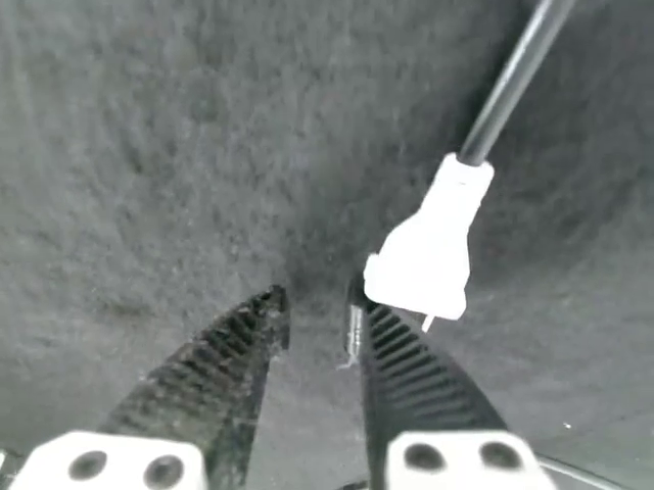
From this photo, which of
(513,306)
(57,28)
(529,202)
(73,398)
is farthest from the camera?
(73,398)

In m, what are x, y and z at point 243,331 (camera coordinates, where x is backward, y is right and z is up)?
(-0.108, -0.018, -0.022)

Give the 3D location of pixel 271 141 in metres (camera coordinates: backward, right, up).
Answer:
(-0.092, -0.010, 0.019)

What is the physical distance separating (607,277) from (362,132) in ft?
0.245

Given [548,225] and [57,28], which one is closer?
[57,28]

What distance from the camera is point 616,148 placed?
0.089 meters

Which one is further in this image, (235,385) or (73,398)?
(73,398)

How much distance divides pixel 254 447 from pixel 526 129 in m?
0.186

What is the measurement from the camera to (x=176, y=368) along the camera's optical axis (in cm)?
9.6

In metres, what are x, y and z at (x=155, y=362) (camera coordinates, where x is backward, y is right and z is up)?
(-0.161, -0.057, -0.043)

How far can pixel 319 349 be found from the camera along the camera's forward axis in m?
0.148

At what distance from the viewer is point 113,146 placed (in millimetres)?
96

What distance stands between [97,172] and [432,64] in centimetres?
7.2

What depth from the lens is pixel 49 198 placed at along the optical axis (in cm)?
10.7

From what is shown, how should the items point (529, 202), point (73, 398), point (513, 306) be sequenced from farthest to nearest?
point (73, 398)
point (513, 306)
point (529, 202)

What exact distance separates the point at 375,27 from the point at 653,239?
81 millimetres

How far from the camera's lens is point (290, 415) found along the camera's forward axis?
0.186 metres

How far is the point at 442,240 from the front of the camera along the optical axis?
0.340 ft

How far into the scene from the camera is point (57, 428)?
0.213m

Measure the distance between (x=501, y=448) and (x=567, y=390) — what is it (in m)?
0.099

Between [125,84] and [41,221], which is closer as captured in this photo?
[125,84]

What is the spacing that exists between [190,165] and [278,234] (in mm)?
26

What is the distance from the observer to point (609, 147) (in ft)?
0.293
